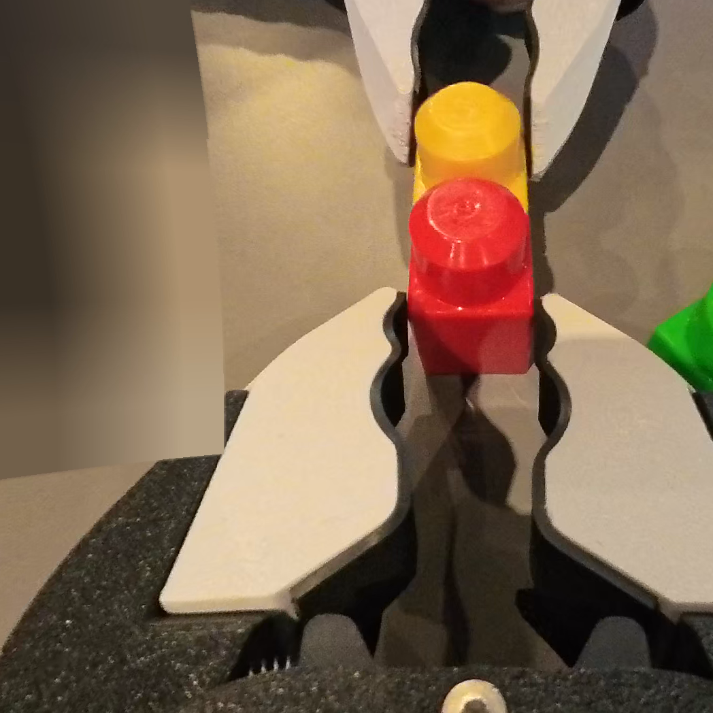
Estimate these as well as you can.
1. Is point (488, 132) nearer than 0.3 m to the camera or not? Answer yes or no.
Yes
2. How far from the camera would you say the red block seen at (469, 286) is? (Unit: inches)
4.8 in
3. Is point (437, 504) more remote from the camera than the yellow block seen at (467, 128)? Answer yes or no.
Yes
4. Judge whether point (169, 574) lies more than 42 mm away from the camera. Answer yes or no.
Yes
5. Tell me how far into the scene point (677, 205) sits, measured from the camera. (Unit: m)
0.171 m
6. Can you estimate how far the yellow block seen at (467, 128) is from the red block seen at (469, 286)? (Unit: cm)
4.1 cm
